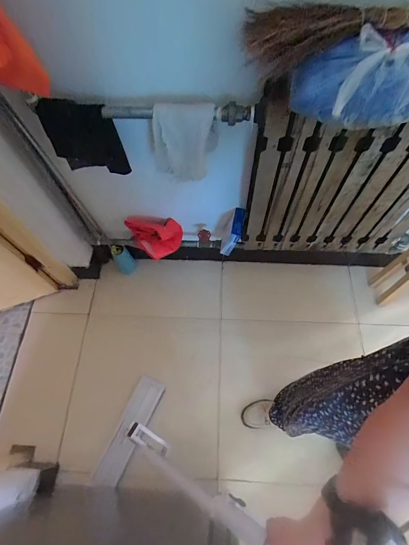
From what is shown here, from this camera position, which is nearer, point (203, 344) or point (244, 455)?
point (244, 455)

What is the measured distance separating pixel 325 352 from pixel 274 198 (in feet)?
2.550

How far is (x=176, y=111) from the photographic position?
26.95 inches

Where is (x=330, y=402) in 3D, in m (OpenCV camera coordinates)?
(0.260, 0.268, 0.619)

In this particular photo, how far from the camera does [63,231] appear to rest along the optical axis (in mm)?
1147

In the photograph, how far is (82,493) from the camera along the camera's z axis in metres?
1.040

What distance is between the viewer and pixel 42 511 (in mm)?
939

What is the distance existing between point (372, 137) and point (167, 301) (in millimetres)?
994

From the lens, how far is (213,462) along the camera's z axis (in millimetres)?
1119

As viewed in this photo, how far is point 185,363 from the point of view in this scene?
4.271ft

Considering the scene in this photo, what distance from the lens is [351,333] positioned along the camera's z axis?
1336 mm

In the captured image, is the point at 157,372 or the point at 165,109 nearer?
the point at 165,109

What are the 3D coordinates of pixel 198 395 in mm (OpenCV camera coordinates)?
(-27, 514, 1259)

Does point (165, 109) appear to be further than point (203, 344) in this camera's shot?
No

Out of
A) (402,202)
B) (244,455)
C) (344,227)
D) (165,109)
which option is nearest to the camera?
(165,109)

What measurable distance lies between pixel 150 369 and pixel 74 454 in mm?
402

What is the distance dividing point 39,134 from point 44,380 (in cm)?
97.8

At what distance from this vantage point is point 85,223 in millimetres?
1171

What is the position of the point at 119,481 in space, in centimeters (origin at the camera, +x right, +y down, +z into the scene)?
(-30.4, 75.0, 107.8)

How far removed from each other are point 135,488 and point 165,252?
0.850 metres

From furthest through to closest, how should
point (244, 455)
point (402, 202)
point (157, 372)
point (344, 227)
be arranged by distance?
point (157, 372) > point (244, 455) > point (344, 227) > point (402, 202)

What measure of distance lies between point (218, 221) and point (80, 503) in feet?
3.615

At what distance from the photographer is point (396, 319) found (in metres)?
1.327
